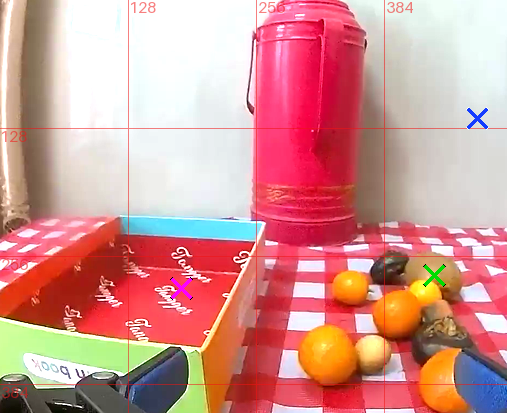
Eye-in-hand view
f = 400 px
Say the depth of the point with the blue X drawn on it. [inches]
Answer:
Roughly 22.8 inches from the viewpoint.
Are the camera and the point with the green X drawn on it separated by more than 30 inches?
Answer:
No
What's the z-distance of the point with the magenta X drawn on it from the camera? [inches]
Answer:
The camera is 15.2 inches from the point with the magenta X drawn on it.
